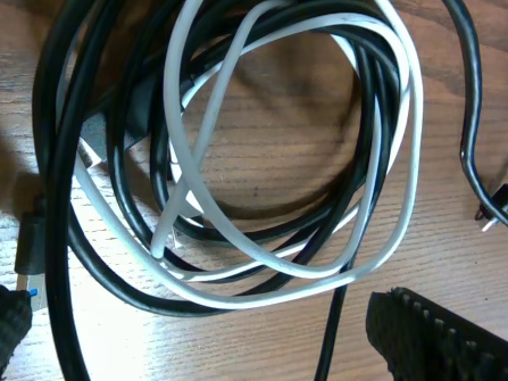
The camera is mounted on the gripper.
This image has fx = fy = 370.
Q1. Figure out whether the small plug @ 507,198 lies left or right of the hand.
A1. Right, judging by the image.

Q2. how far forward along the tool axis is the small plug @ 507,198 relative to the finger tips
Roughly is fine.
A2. Estimated 0.09 meters.

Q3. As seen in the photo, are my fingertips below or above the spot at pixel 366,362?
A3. In the photo, the fingertips are above the spot at pixel 366,362.

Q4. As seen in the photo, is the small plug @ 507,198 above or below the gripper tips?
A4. The small plug @ 507,198 appears above the gripper tips in the photo.

